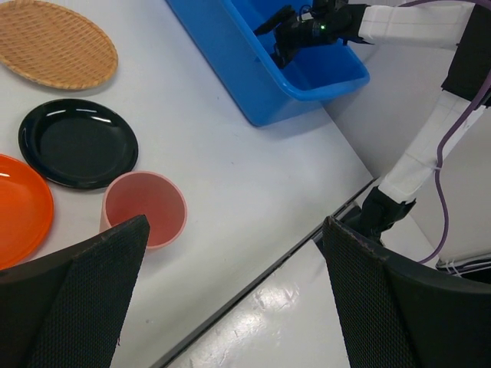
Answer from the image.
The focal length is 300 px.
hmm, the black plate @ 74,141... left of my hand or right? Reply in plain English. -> Relative to my fingers, the black plate @ 74,141 is on my left.
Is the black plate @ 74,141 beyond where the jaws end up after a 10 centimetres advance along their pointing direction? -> yes
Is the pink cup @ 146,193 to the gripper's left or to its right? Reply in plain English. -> With the gripper as reference, the pink cup @ 146,193 sits to the left.
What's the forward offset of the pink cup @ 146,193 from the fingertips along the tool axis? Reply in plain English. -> The fingertips would come level with the pink cup @ 146,193 after a forward move of 13.5 centimetres.
